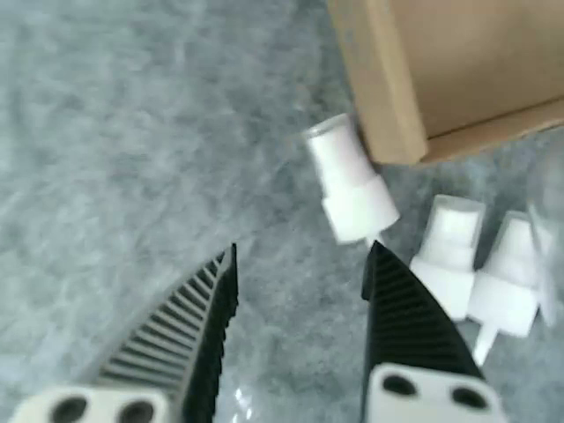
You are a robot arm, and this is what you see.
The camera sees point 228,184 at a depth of 6.3 inches.
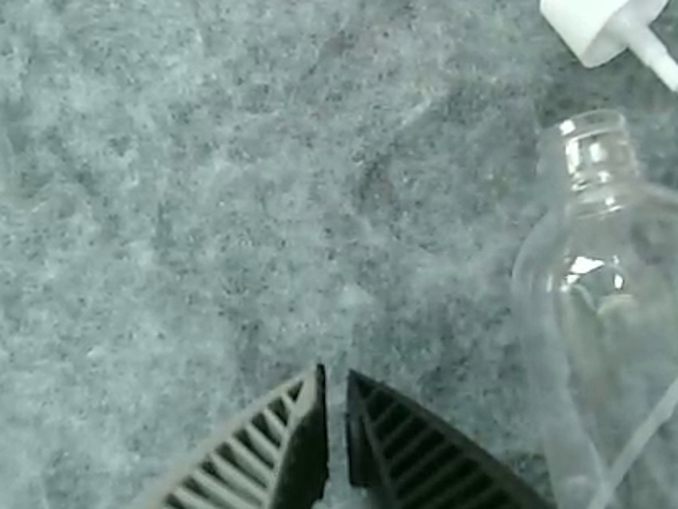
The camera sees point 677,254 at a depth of 5.7 inches.
